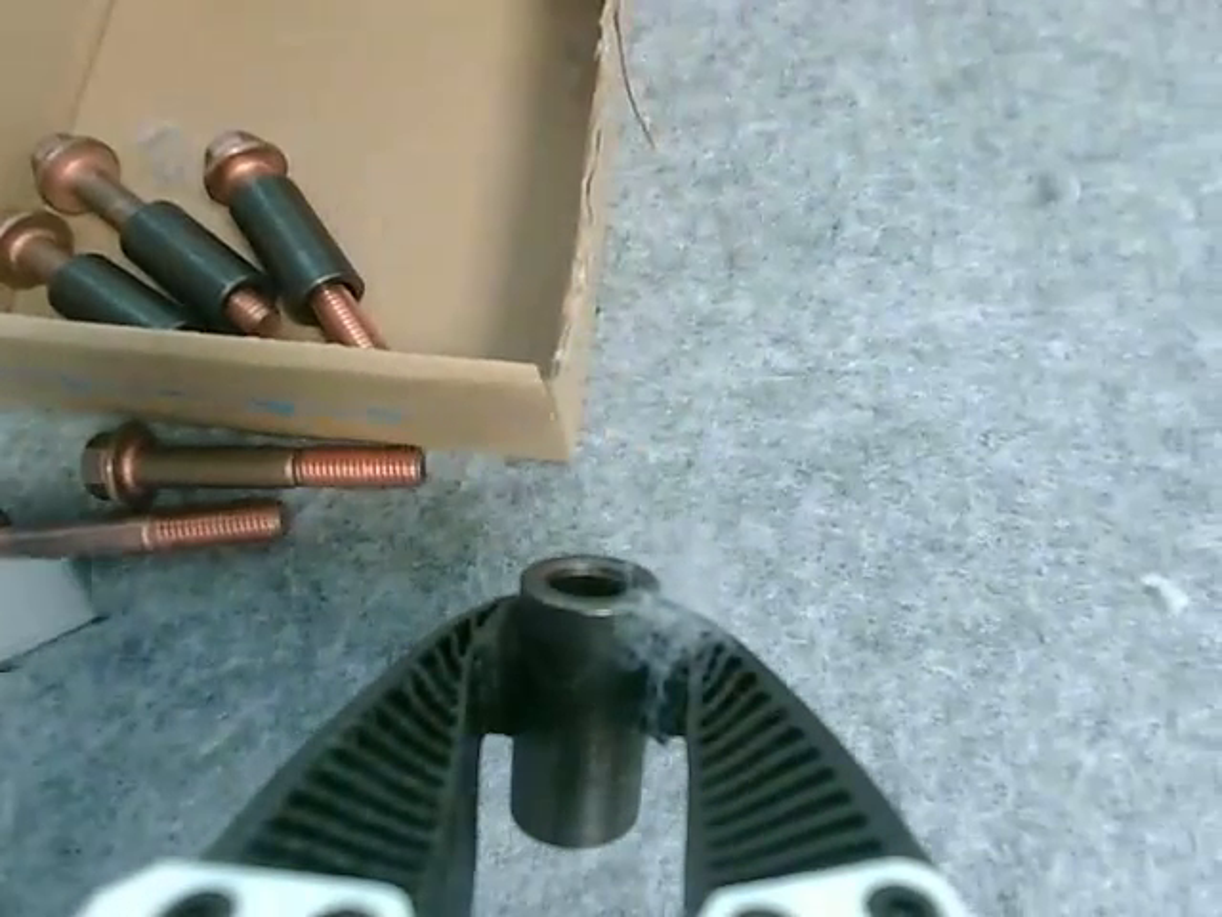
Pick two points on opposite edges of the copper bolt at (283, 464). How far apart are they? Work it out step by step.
Actual span ≈ 7.6 cm
Edge pixels: (83, 464), (424, 464)
Span in pixels = 424 − 83 = 341 px
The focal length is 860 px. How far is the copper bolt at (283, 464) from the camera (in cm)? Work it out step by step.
Depth = focal length × actual span / span in pixels = 860 × 7.6 / 341 = 19.2 cm
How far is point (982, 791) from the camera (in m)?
0.181
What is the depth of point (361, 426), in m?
0.193
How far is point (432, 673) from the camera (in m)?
0.106
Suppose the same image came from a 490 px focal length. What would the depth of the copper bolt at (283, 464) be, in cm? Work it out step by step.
Depth = focal length × actual span / span in pixels = 490 × 7.6 / 341 = 10.9 cm
